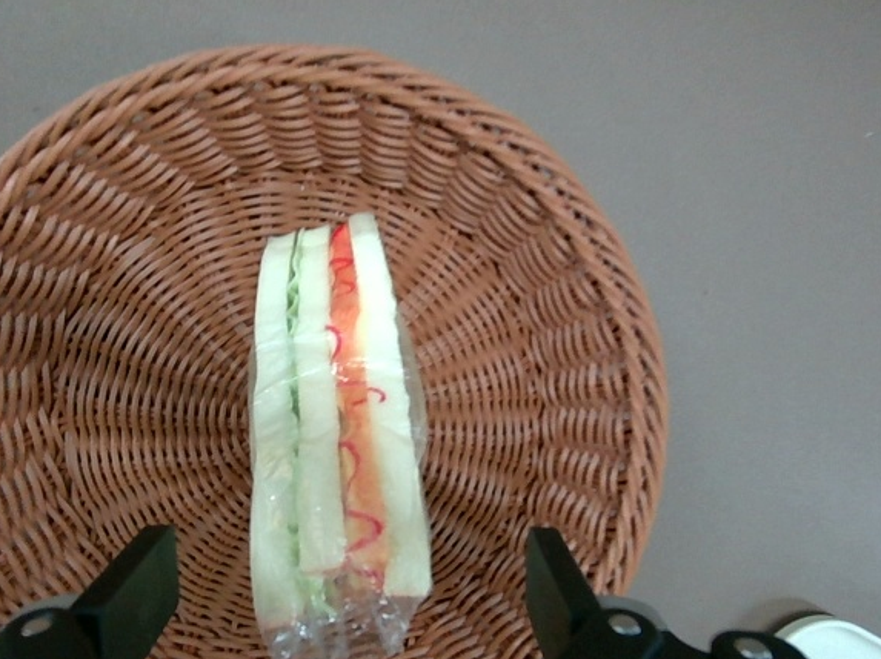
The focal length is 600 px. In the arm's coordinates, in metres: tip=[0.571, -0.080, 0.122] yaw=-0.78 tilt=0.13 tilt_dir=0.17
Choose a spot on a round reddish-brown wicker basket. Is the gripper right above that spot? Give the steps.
Round reddish-brown wicker basket: pixel (60, 277)
Spot straight below the gripper: (356, 536)
Gap right in the image ≈ -0.121 m
Gap up in the image ≈ 0.076 m
Image right, in the arm's axes = (cos(yaw), sin(yaw)) = (cos(-0.78), sin(-0.78)) = (0.711, -0.703)
Image up, in the arm's axes = (-sin(yaw), cos(yaw)) = (0.703, 0.711)
Move = gap right * image right + gap up * image up = -0.121 * (0.711, -0.703) + 0.076 * (0.703, 0.711) = (-0.033, 0.139) m
Goal = tip + move = (0.571, -0.080) + (-0.033, 0.139) = (0.538, 0.059) m
Distance to move = sqrt((-0.033)^2 + 0.139^2) = 0.143 m
Lined up (within 0.02 m)? 0.143 >= 0.02, so no
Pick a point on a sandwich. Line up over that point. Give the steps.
Sandwich: pixel (332, 446)
Spot straight below the gripper: (356, 536)
Gap right in the image ≈ -0.006 m
Gap up in the image ≈ 0.022 m
Image right, in the arm's axes = (cos(yaw), sin(yaw)) = (cos(-0.78), sin(-0.78)) = (0.711, -0.703)
Image up, in the arm's axes = (-sin(yaw), cos(yaw)) = (0.703, 0.711)
Move = gap right * image right + gap up * image up = -0.006 * (0.711, -0.703) + 0.022 * (0.703, 0.711) = (0.011, 0.020) m
Goal = tip + move = (0.571, -0.080) + (0.011, 0.020) = (0.582, -0.060) m
Distance to move = sqrt(0.011^2 + 0.020^2) = 0.023 m
Lined up to begin with (within 0.02 m)? 0.023 >= 0.02, so no
